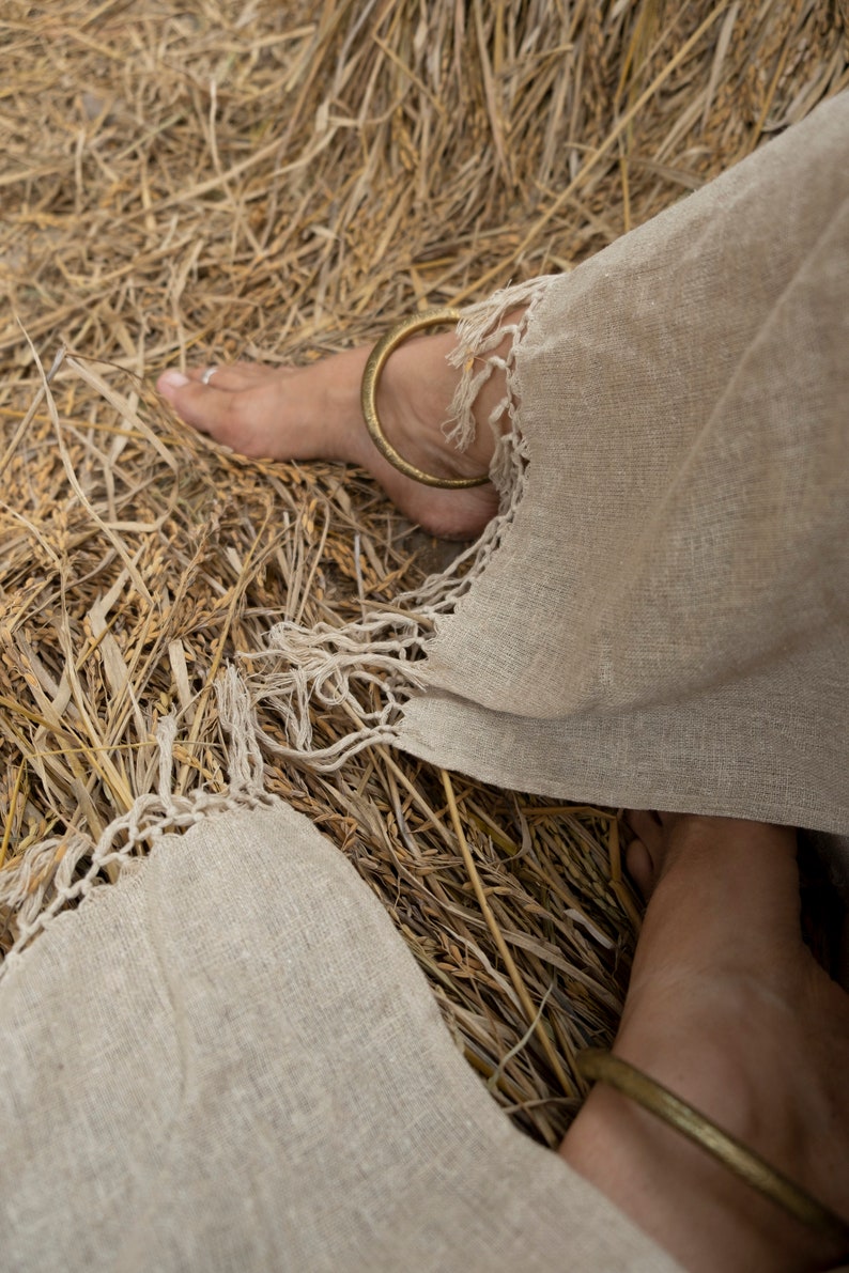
**Jaw opening for the gold anklet bracelet located at (372, 398)?
1) 98 millimetres
2) 147 millimetres
3) 65 millimetres
4) 220 millimetres**
1

